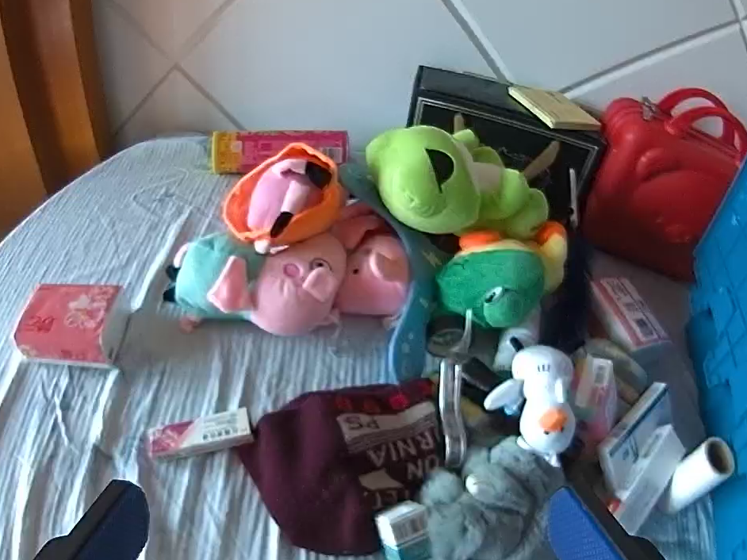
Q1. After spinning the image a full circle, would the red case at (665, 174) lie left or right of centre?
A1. Right.

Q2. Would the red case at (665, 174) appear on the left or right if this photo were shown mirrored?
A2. Left.

